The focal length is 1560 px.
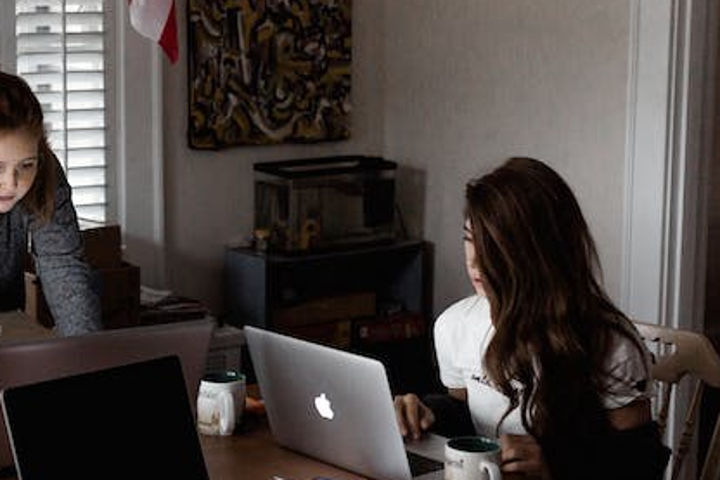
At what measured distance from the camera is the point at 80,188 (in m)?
4.71

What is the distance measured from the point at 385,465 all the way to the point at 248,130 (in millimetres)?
2469

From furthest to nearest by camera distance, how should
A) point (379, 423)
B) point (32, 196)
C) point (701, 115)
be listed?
point (701, 115), point (32, 196), point (379, 423)

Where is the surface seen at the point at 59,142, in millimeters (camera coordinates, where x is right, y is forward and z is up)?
(-907, 4652, 294)

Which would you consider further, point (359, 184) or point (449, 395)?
point (359, 184)

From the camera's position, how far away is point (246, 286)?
4.87 m

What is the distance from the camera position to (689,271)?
4.42 meters

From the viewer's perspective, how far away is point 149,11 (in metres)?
4.58

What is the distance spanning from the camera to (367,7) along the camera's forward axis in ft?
17.1

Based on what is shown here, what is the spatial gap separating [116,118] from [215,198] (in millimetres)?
433

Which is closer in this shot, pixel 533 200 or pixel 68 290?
pixel 533 200

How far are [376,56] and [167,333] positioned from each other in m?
2.78

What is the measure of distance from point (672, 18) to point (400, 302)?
142cm

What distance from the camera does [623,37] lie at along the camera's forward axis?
4446mm

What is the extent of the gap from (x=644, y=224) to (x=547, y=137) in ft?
1.52

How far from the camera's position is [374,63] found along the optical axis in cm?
527

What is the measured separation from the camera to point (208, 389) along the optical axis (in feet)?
9.63

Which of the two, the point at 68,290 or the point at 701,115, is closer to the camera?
the point at 68,290

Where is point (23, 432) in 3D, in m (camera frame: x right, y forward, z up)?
(-0.50, 2.29, -0.29)

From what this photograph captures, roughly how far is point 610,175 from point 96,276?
6.06 feet

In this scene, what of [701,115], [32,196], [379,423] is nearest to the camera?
[379,423]

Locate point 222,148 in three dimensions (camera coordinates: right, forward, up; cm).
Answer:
(-44, 493, 29)

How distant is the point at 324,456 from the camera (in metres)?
2.76
